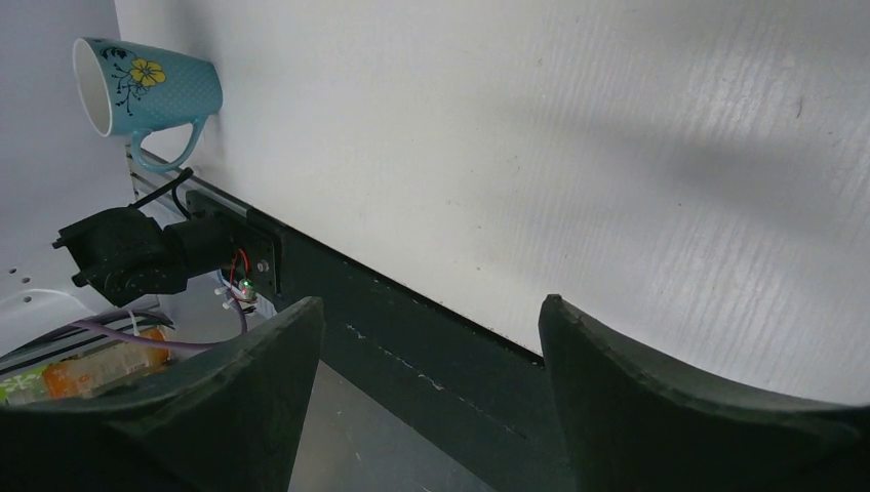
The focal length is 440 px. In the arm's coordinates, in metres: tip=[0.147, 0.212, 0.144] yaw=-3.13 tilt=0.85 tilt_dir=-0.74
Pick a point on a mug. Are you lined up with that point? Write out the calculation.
Mug: at (149, 87)
Where the gripper would land if it went straight down: (584, 221)
Gap right in the image ~ -0.373 m
Gap up in the image ~ 0.072 m
Image right, in the arm's axes = (cos(yaw), sin(yaw)) = (cos(-3.13), sin(-3.13)) = (-1.000, -0.012)
Image up, in the arm's axes = (-sin(yaw), cos(yaw)) = (0.012, -1.000)
Move = gap right * image right + gap up * image up = -0.373 * (-1.000, -0.012) + 0.072 * (0.012, -1.000) = (0.374, -0.068) m
Target = tip + move = (0.147, 0.212) + (0.374, -0.068) = (0.521, 0.144) m
Distance to move = sqrt(0.374**2 + (-0.068)**2) = 0.380 m
Lined up (within 0.02 m)? 0.380 >= 0.02, so no
